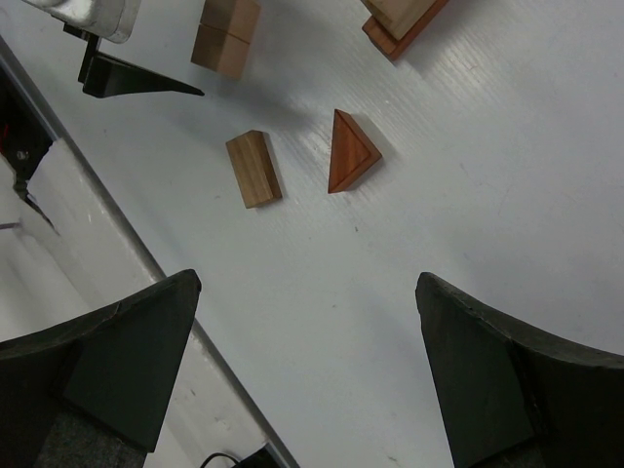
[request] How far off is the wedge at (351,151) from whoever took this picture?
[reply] 26.4 cm
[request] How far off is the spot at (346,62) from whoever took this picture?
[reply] 28.6 cm
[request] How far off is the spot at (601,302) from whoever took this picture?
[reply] 24.0 cm
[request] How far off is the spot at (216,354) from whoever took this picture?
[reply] 38.6 cm
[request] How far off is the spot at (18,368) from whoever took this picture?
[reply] 6.2 cm
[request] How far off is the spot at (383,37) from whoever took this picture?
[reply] 25.8 cm
